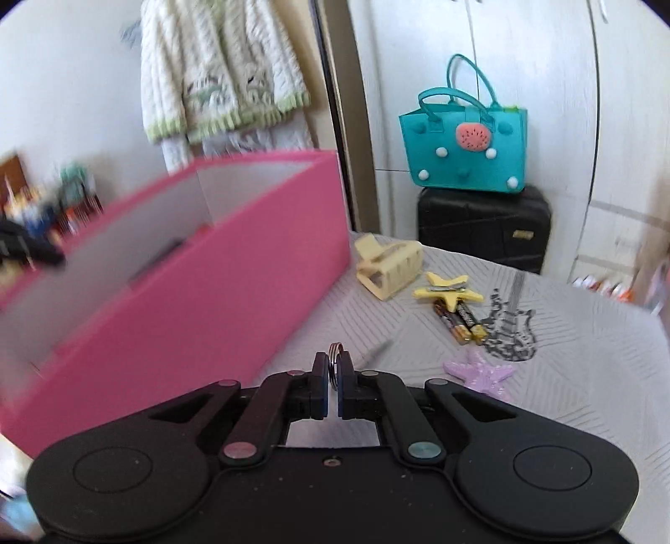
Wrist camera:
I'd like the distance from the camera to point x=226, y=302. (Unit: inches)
6.8 inches
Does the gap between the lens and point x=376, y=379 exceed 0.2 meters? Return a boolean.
false
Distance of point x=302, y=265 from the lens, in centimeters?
23.2 centimeters
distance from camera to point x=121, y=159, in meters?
1.127 meters
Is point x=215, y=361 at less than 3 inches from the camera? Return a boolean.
false
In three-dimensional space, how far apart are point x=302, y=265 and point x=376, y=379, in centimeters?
14.8 centimeters
